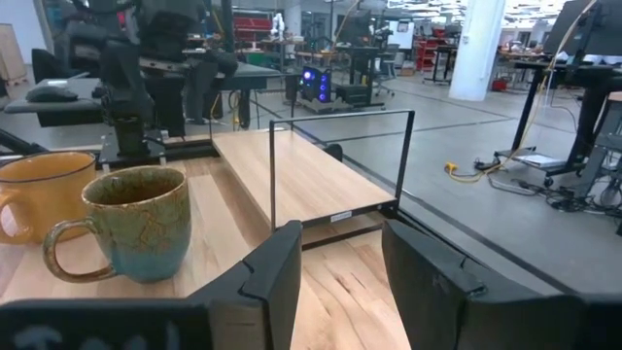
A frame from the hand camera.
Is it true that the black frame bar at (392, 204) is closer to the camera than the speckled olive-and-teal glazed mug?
no
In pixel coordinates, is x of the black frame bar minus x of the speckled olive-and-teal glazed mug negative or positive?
positive
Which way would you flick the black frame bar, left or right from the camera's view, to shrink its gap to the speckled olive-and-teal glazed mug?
left
